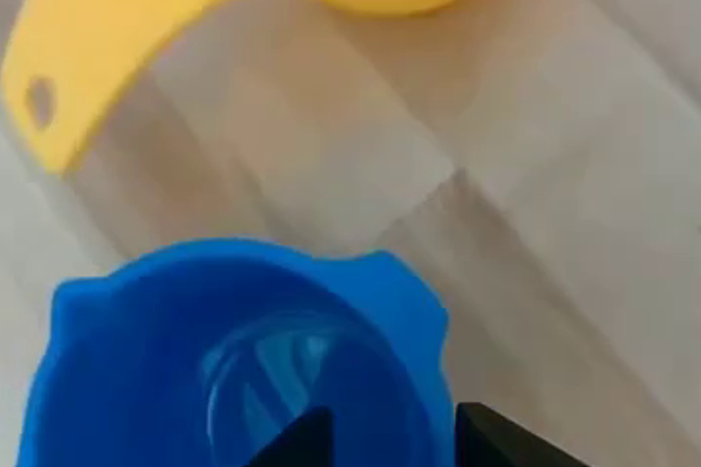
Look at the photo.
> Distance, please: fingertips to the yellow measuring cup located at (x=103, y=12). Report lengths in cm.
9.3
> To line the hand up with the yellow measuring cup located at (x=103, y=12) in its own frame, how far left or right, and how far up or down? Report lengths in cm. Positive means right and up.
[-5.3, 6.9]
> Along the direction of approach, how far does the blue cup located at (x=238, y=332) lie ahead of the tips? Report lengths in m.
0.038
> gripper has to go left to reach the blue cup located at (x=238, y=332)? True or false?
True
